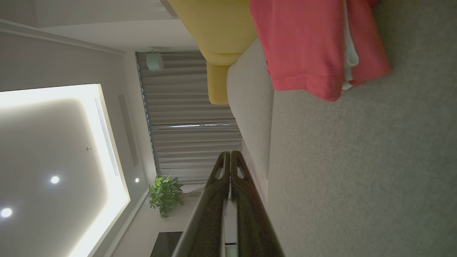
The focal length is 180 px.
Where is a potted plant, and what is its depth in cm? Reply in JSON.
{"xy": [164, 193], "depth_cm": 339.6}
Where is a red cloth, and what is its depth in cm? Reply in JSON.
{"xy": [299, 24], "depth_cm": 14.8}
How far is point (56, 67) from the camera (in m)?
1.96
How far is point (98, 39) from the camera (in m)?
2.11
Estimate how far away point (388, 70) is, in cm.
11.0
